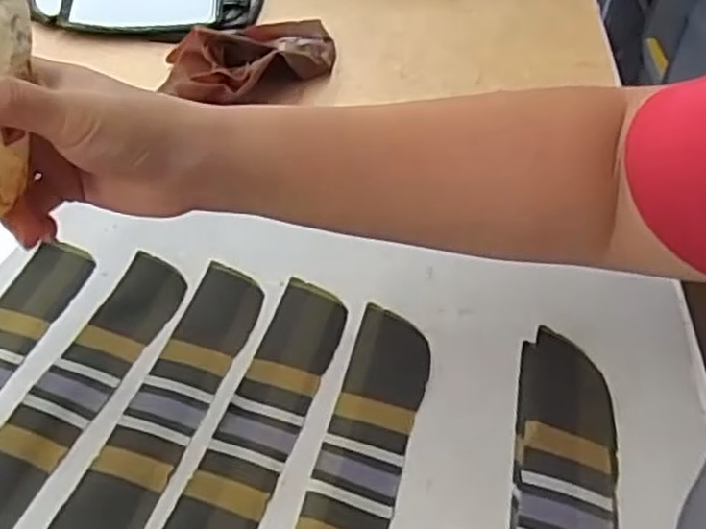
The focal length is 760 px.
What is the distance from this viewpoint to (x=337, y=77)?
0.638 metres

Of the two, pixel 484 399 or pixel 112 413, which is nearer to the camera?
pixel 112 413

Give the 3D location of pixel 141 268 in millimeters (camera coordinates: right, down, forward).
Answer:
(-118, 2, 413)

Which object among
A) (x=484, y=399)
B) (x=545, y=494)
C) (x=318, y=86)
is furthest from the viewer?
(x=318, y=86)

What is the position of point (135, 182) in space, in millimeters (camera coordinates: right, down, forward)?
(-91, -34, 307)

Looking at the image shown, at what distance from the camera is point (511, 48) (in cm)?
72.6

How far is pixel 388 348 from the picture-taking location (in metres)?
0.391

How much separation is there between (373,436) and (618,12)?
1829mm

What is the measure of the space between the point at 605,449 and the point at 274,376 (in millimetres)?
147

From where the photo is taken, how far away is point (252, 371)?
37.4 cm

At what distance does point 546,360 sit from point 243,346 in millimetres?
147

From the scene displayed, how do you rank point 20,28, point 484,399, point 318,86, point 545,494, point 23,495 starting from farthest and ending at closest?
1. point 318,86
2. point 484,399
3. point 545,494
4. point 23,495
5. point 20,28

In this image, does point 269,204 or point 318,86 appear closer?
point 269,204

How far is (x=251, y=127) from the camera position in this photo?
317 mm

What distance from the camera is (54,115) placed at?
26.7 cm

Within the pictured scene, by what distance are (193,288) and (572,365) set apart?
19.4 centimetres

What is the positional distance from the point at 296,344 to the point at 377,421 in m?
0.059

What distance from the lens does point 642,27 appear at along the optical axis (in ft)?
6.346

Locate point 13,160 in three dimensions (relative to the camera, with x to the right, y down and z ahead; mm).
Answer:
(-132, -40, 276)

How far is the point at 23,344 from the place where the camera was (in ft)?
1.198

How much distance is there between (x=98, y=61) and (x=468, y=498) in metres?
0.486

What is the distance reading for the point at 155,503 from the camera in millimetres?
313

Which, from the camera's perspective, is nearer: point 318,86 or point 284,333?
point 284,333
